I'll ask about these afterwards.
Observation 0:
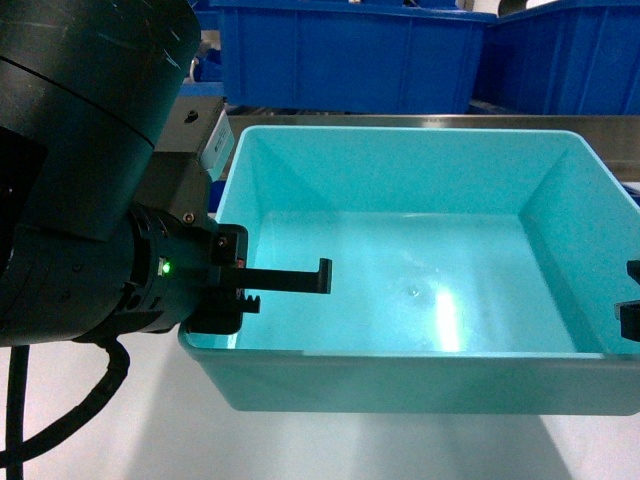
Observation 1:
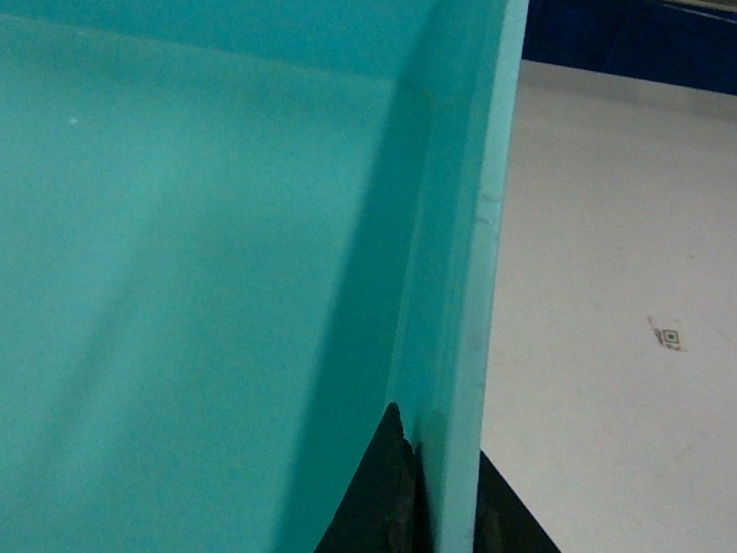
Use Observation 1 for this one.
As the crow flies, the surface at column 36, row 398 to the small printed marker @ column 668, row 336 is 0.282m.
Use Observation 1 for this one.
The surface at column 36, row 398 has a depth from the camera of 0.161m.
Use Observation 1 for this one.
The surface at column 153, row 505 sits 0.150m from the camera.
